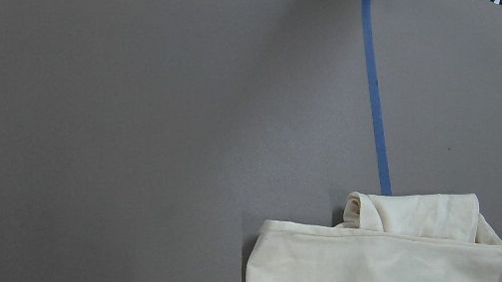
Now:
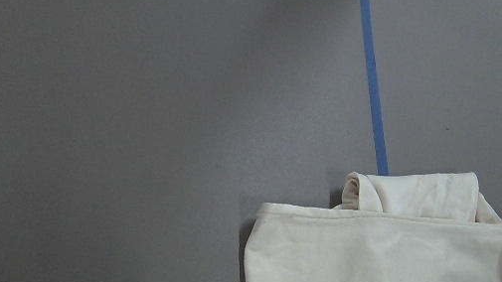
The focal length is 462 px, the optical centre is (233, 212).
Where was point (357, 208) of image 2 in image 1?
[358, 226]
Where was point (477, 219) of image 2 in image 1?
[477, 240]
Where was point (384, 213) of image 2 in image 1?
[384, 233]
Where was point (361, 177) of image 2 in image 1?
[362, 196]
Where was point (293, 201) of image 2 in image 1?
[295, 218]
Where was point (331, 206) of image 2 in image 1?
[333, 224]
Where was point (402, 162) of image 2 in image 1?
[404, 181]
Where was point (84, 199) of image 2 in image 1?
[92, 213]
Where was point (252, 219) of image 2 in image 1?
[255, 236]
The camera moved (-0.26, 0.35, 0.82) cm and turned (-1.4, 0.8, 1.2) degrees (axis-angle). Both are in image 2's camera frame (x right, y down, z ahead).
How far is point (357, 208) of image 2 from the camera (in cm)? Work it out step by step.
In image 1: (358, 226)
Lens distortion: small
Without the rotation = (358, 226) rotated by (1.4, -0.8, -1.2) degrees = (351, 212)
Parallax in x = 351 - 357 = -6 px, too small to triangulate
Depth by eye ≈ 34.2 cm
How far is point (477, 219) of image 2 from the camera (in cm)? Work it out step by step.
In image 1: (477, 240)
Lens distortion: small
Without the rotation = (477, 240) rotated by (1.4, -0.8, -1.2) degrees = (469, 224)
Parallax in x = 469 - 477 = -8 px, too small to triangulate
Depth by eye ≈ 38.4 cm
